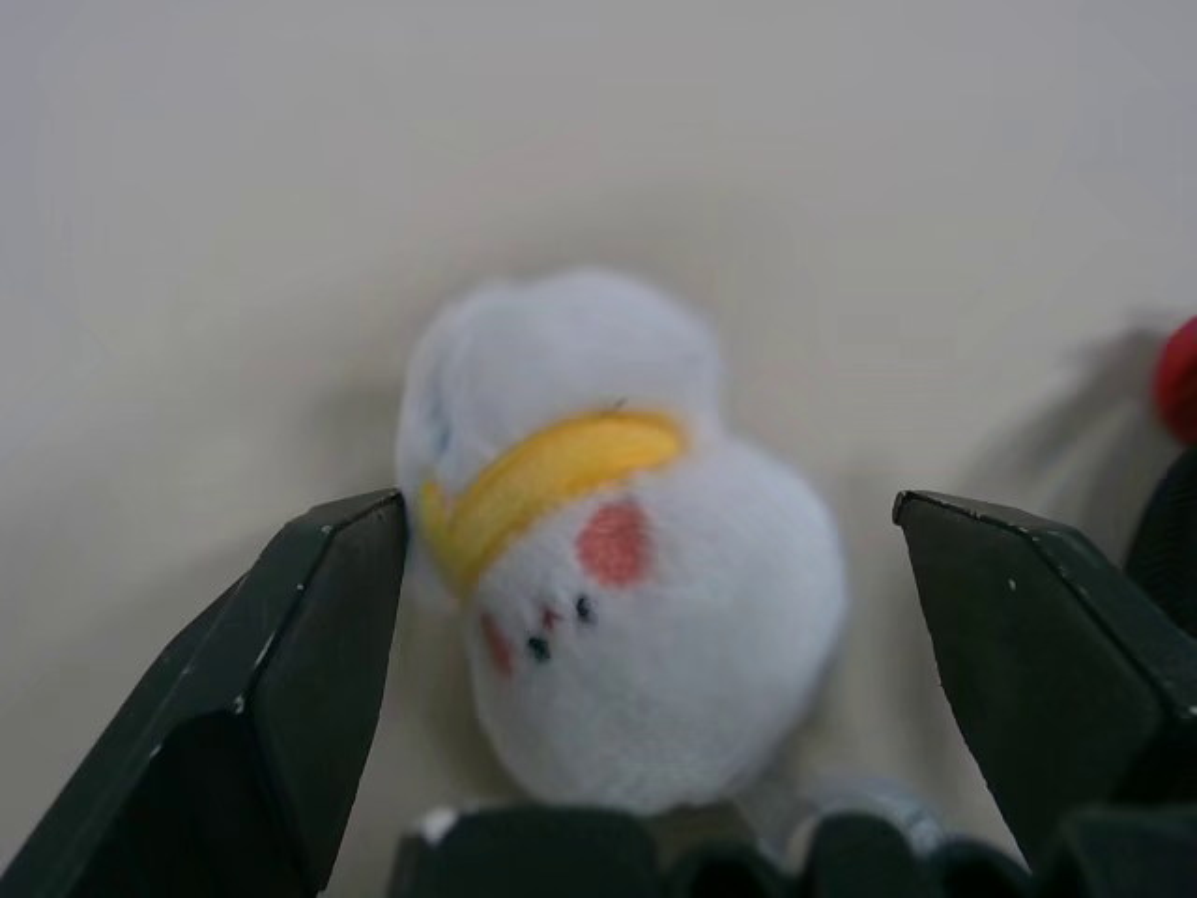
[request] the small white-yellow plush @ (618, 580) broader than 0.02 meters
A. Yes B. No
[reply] A
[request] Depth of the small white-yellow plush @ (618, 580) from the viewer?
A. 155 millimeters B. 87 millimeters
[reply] B
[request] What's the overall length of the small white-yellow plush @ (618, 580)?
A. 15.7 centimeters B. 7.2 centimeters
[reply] B
